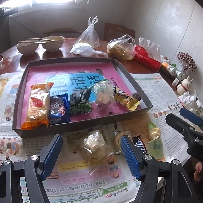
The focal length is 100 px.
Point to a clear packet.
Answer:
[94, 145]

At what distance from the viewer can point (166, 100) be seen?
1.172ft

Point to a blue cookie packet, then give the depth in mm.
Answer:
[58, 110], 174 mm

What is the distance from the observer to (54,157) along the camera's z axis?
0.259ft

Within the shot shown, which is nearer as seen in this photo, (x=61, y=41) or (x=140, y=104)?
(x=140, y=104)

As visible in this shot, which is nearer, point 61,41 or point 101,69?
point 101,69

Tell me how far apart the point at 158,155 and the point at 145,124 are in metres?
0.09

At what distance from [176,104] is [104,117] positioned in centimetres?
36.5

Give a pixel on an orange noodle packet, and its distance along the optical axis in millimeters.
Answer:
(37, 105), 140 millimeters

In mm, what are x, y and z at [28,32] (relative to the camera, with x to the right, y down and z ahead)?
(-824, -846, 780)

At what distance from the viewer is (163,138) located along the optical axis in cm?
23.3

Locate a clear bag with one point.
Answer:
(104, 97)

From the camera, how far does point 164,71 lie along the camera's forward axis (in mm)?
528

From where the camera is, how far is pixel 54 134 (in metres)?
0.17

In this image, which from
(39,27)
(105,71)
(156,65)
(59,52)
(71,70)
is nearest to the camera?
(71,70)

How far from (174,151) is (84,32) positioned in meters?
0.61

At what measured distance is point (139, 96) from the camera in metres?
0.26

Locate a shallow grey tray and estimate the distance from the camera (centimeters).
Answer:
(133,86), 30.1 centimeters

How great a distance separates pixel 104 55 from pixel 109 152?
0.33 meters

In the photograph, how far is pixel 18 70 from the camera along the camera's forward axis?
0.887 feet

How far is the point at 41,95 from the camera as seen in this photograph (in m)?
0.15

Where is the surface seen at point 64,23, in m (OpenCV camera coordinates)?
(-0.406, -0.939, 0.915)

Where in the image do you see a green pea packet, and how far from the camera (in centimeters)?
(80, 103), 18.8 centimeters
